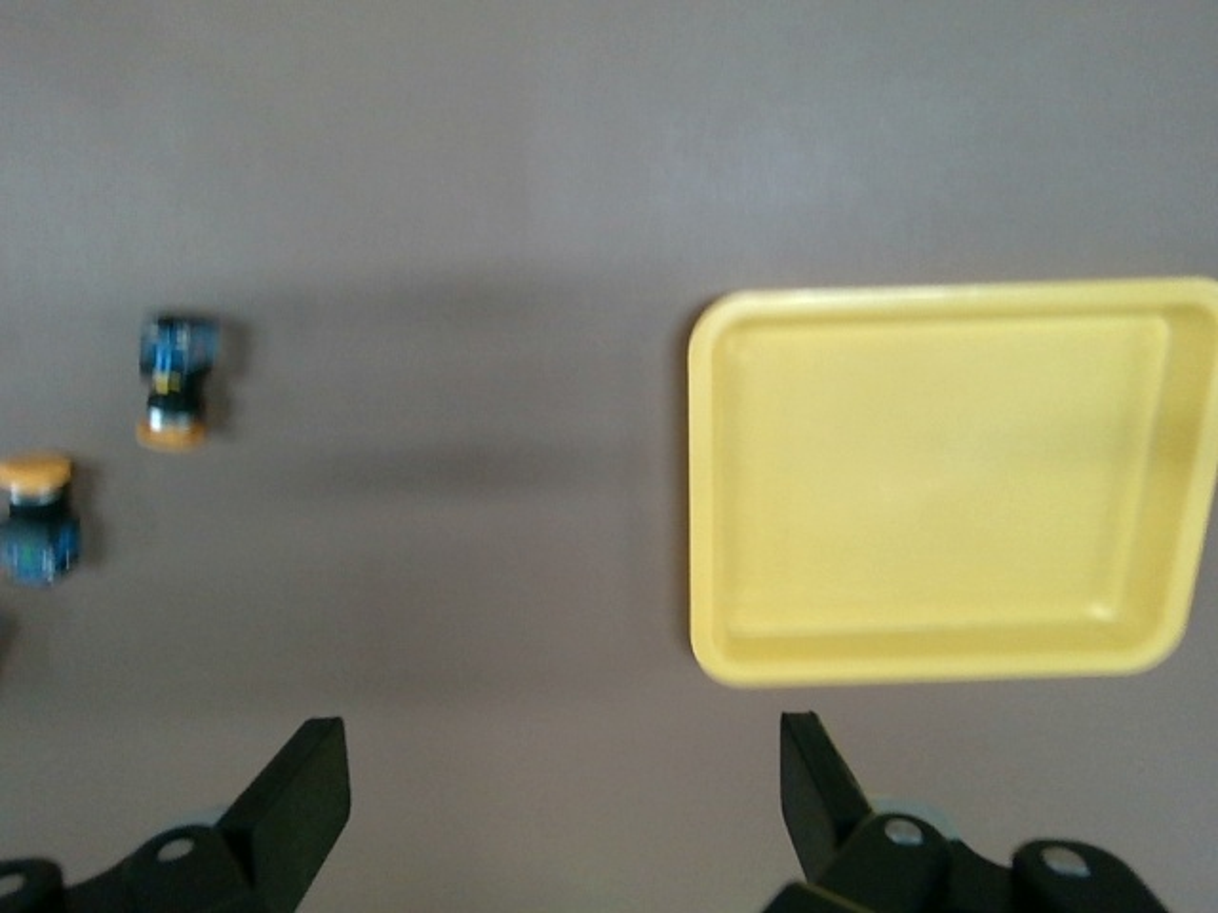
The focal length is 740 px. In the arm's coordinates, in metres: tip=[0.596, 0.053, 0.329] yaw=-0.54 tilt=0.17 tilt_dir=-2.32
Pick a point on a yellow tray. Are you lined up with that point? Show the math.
Yellow tray: pixel (952, 485)
Spot straight below the gripper: (608, 412)
Offset right in the picture ≈ 0.229 m
Offset up in the picture ≈ -0.053 m
Picture right, in the arm's axes = (cos(yaw), sin(yaw)) = (cos(-0.54), sin(-0.54)) = (0.858, -0.514)
Picture up, in the arm's axes = (-sin(yaw), cos(yaw)) = (0.514, 0.858)
Move = offset right * picture right + offset up * picture up = 0.229 * (0.858, -0.514) + (-0.053) * (0.514, 0.858) = (0.169, -0.163) m
Goal = tip + move = (0.596, 0.053) + (0.169, -0.163) = (0.765, -0.110) m
Distance to move = sqrt(0.169^2 + (-0.163)^2) = 0.235 m
Lined up (within 0.02 m)? 0.235 >= 0.02, so no
